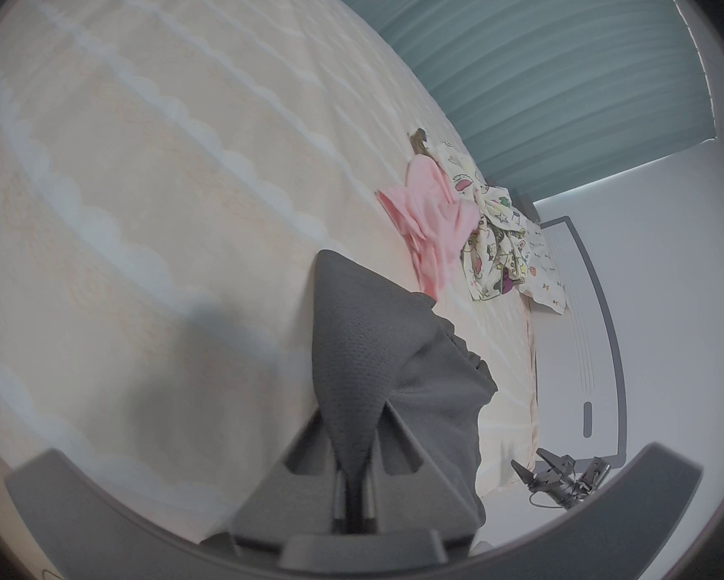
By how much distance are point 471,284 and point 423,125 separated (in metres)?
0.388

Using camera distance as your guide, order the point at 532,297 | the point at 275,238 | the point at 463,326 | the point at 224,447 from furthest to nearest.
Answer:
the point at 532,297
the point at 463,326
the point at 275,238
the point at 224,447

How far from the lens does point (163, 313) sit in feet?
0.223

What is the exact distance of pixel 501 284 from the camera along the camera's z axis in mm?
364

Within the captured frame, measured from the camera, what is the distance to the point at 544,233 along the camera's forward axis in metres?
1.197

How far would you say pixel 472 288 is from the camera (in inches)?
13.28

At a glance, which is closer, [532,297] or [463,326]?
[463,326]

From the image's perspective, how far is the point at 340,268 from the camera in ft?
0.406

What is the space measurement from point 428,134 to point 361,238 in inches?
17.21

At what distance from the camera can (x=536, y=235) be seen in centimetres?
111.1

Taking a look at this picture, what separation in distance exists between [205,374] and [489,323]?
464 millimetres

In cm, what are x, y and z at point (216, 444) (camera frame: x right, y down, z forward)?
(-6.2, 6.8, 7.1)

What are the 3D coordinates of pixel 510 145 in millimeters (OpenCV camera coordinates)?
(1052, -991, 1153)

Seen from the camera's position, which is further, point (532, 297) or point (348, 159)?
point (532, 297)

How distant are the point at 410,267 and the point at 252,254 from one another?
6.23 inches

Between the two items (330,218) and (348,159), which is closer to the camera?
(330,218)

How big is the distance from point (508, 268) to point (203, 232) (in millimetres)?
463

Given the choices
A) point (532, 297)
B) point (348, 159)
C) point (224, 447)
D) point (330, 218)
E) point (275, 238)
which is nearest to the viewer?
point (224, 447)

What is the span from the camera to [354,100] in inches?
8.54

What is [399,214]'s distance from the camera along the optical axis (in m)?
0.207

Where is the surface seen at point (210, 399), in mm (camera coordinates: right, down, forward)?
(-64, 48, 75)

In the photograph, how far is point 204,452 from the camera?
0.217 feet

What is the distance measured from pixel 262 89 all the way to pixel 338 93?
0.114m
